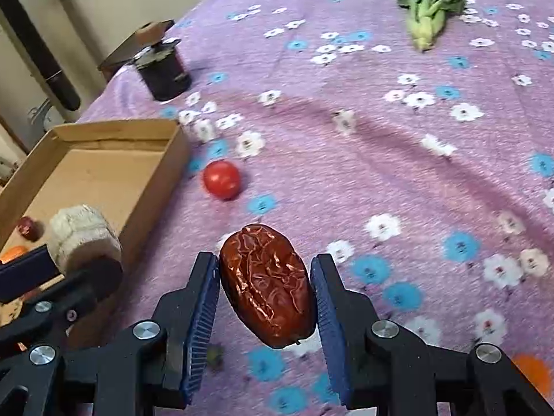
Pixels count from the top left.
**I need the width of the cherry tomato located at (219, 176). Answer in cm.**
3.0 centimeters

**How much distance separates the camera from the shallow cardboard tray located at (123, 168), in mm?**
338 millimeters

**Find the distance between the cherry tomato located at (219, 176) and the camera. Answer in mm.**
263 millimeters

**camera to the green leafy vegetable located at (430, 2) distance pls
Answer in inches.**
14.2 inches

